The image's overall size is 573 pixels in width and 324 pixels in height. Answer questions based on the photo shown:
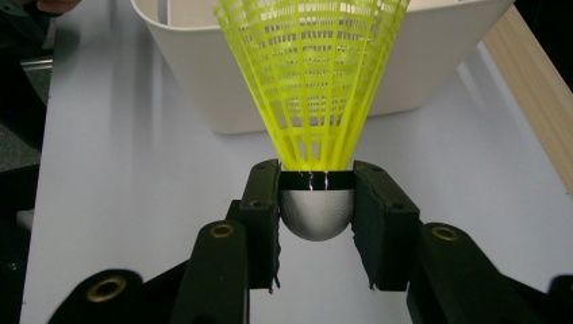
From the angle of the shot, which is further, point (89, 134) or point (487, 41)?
point (487, 41)

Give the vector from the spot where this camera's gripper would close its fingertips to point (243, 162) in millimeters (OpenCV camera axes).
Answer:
(-51, -6, 179)

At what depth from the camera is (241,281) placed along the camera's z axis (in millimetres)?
52

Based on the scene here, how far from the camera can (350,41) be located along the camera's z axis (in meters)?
0.07

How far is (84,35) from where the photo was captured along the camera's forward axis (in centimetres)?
34.6

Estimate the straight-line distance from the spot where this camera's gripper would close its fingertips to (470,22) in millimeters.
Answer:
168

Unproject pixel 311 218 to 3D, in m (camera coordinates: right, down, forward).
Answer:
(0.007, 0.016, 0.085)

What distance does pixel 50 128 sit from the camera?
0.30 m

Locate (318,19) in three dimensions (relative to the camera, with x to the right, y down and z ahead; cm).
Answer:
(0.8, -3.4, 7.0)

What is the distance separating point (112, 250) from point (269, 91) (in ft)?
0.83

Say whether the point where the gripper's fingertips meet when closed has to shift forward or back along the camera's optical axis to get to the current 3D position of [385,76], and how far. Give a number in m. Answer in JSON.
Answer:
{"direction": "forward", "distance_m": 0.122}

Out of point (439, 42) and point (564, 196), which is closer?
point (439, 42)

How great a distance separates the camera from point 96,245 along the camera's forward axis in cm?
25.9

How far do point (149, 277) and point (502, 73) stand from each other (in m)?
0.46

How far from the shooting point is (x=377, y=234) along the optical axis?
0.07m

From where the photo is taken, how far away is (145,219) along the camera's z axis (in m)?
0.27

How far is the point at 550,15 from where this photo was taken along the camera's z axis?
106.1 centimetres

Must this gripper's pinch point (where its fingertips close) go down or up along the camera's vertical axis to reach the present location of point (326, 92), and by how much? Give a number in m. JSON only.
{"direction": "up", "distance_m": 0.024}

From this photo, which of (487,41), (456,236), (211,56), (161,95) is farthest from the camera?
(487,41)

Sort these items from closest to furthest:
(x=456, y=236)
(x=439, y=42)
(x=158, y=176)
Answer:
(x=456, y=236) → (x=439, y=42) → (x=158, y=176)

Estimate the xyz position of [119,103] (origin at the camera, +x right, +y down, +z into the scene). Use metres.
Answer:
(-0.179, -0.063, 0.315)

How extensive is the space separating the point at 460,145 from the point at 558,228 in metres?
0.11

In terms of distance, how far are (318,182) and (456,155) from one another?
0.891 feet

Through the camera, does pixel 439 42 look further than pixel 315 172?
Yes

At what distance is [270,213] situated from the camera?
0.07 metres

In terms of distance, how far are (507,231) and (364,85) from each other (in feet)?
0.92

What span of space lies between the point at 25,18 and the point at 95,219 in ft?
0.55
